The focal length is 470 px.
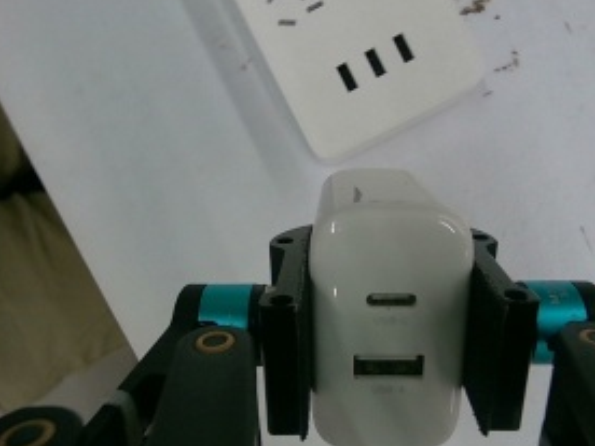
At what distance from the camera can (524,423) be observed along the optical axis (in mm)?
234

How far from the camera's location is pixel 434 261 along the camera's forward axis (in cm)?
8.6

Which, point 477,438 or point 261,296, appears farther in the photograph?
point 477,438

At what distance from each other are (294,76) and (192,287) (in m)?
0.143

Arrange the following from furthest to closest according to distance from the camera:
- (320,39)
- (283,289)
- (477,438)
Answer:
(477,438), (320,39), (283,289)

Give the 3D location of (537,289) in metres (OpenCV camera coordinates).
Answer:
(0.045, 0.013, 0.085)

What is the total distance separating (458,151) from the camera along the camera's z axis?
9.17 inches

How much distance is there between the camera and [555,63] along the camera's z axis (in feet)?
0.747

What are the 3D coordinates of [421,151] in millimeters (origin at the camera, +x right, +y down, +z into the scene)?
(63, -36, 234)

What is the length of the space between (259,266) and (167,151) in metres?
0.075

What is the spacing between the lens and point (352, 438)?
0.317ft

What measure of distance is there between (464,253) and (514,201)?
6.53 inches

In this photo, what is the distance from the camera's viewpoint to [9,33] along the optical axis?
25.0cm

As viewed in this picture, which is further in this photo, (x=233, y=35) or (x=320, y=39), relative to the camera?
(x=233, y=35)

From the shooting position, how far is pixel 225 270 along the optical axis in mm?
245

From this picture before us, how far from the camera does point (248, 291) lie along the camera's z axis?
0.089 metres

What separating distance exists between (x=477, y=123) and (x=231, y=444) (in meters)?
0.218

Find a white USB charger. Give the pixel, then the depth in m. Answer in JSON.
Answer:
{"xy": [391, 335], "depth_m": 0.090}
